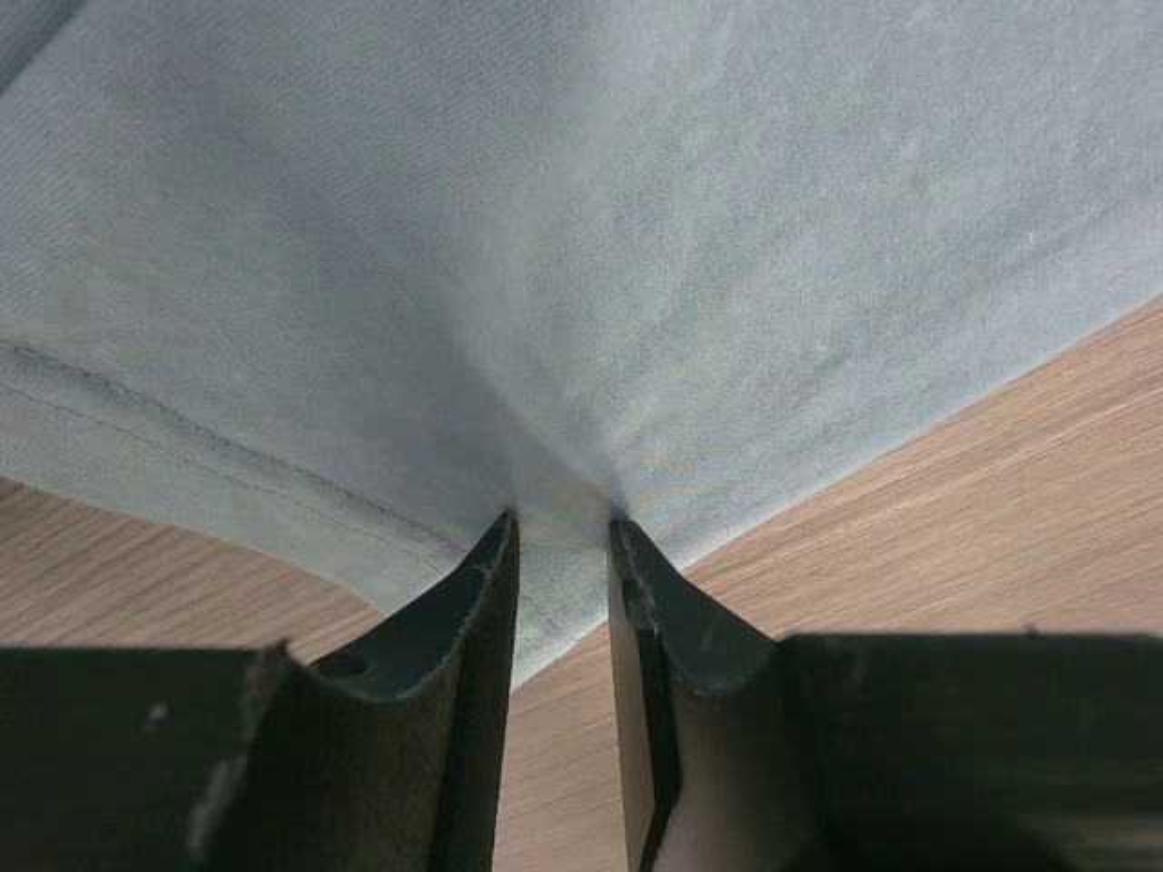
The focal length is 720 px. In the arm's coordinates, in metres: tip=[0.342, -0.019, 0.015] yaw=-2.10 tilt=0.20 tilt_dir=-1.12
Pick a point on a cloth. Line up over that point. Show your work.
Cloth: pixel (366, 277)
Spot straight below the gripper: (566, 523)
Offset right in the picture: about -0.031 m
Offset up in the picture: about 0.058 m
Picture right, in the arm's axes = (cos(yaw), sin(yaw)) = (cos(-2.10), sin(-2.10)) = (-0.505, -0.863)
Picture up, in the arm's axes = (-sin(yaw), cos(yaw)) = (0.863, -0.505)
Move = offset right * picture right + offset up * picture up = -0.031 * (-0.505, -0.863) + 0.058 * (0.863, -0.505) = (0.066, -0.003) m
Target = tip + move = (0.342, -0.019) + (0.066, -0.003) = (0.408, -0.022) m
Length of the move = sqrt(0.066^2 + (-0.003)^2) = 0.066 m
Lined up before the move (within 0.02 m)? 0.066 >= 0.02, so no
